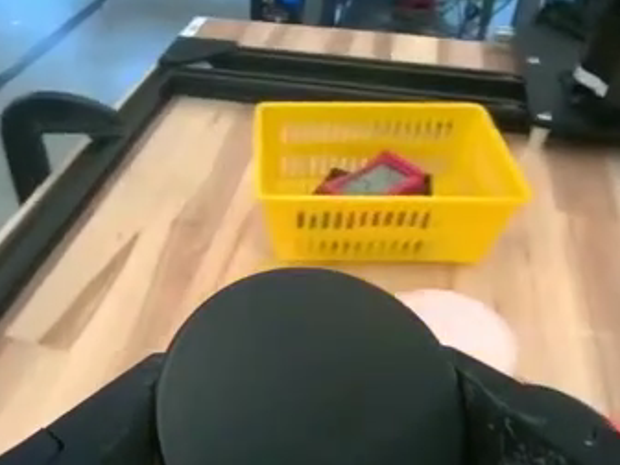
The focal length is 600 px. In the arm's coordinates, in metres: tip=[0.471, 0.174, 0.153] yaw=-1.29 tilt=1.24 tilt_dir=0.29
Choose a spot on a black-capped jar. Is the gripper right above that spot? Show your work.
Black-capped jar: at (314, 421)
Going straight down, the gripper lands at: (306, 379)
Error right in the image ≈ 0.000 m
Error up in the image ≈ -0.020 m
Image right, in the arm's axes = (cos(yaw), sin(yaw)) = (cos(-1.29), sin(-1.29)) = (0.277, -0.961)
Image up, in the arm's axes = (-sin(yaw), cos(yaw)) = (0.961, 0.277)
Move = error right · image right + error up · image up = 0.000 · (0.277, -0.961) + (-0.020) · (0.961, 0.277) = (-0.019, -0.006) m
New position = tip + move = (0.471, 0.174) + (-0.019, -0.006) = (0.452, 0.168) m
Length of the move = √((-0.019)² + (-0.006)²) = 0.01992 m
Lined up (within 0.02 m)? 0.01992 < 0.02, so yes
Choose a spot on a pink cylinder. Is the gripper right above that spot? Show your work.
Pink cylinder: at (458, 329)
Going straight down, the gripper lands at: (306, 379)
Error right in the image ≈ 0.055 m
Error up in the image ≈ 0.066 m
Image right, in the arm's axes = (cos(yaw), sin(yaw)) = (cos(-1.29), sin(-1.29)) = (0.277, -0.961)
Image up, in the arm's axes = (-sin(yaw), cos(yaw)) = (0.961, 0.277)
Move = error right · image right + error up · image up = 0.055 · (0.277, -0.961) + 0.066 · (0.961, 0.277) = (0.079, -0.035) m
New position = tip + move = (0.471, 0.174) + (0.079, -0.035) = (0.550, 0.139) m
Length of the move = √(0.079² + (-0.035)²) = 0.086 m
Lined up (within 0.02 m)? 0.086 ≥ 0.02, so no
